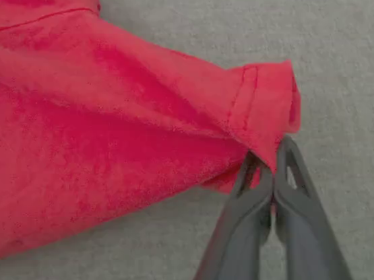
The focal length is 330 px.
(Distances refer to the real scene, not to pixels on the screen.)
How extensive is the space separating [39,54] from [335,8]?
18.0 cm

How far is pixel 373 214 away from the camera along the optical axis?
14.4cm

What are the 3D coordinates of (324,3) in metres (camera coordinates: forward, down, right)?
(0.204, -0.092, 0.090)

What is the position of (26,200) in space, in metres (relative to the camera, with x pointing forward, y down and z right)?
(0.169, 0.026, -0.068)

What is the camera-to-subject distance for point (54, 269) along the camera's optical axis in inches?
6.37

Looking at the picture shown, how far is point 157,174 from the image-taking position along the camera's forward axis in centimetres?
16.2

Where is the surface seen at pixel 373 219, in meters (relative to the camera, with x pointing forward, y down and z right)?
(0.143, 0.038, 0.085)

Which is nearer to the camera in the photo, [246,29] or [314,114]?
[314,114]

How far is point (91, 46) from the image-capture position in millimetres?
188

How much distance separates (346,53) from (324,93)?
1.41 inches

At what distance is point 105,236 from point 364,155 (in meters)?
0.13

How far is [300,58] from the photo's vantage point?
0.606 ft

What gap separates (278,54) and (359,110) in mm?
58

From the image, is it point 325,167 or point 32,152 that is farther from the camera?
point 32,152

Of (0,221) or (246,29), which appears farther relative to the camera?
(246,29)

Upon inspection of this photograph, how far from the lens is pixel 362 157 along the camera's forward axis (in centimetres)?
15.4

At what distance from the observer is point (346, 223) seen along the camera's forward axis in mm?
145

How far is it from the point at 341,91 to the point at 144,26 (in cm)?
12.6

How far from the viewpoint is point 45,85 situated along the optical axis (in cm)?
18.1

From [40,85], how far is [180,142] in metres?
0.08

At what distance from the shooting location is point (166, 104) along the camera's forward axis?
16.7cm
